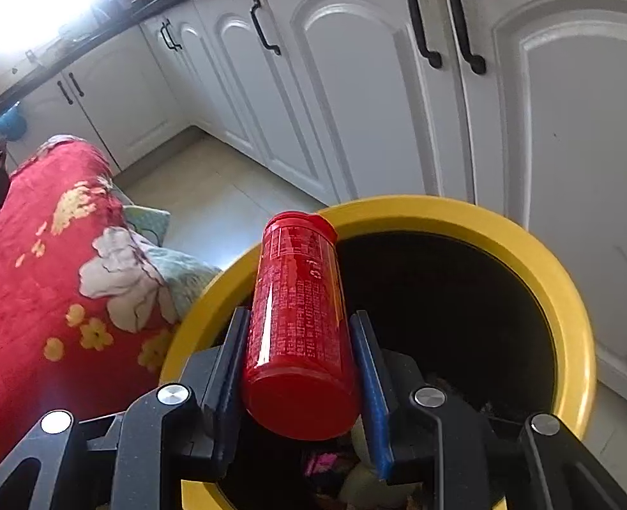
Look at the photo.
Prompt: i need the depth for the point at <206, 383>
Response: 3.4 in.

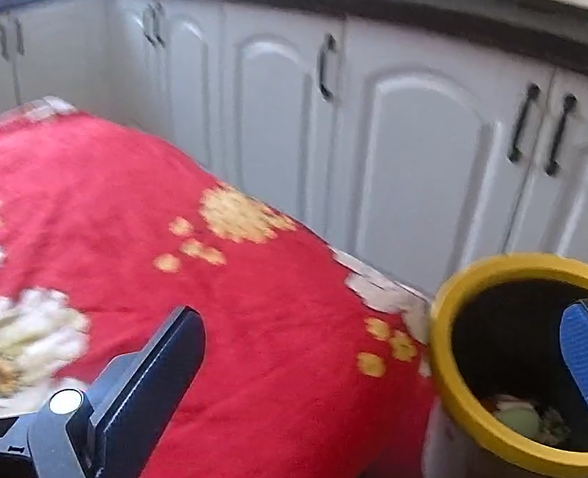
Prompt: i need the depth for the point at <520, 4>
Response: 36.3 in.

